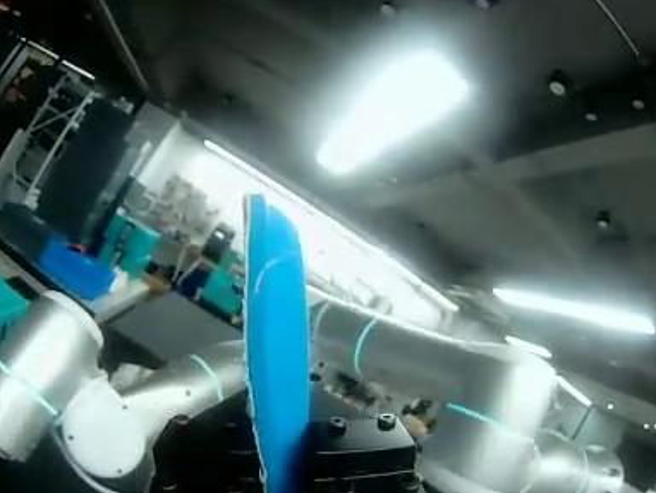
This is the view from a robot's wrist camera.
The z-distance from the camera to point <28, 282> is one hundred five centimetres.
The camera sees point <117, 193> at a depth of one hundred sixty-seven centimetres.
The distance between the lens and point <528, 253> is four hundred four centimetres.
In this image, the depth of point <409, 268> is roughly five hundred eighty-seven centimetres.
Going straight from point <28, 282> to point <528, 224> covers four hundred eighteen centimetres.
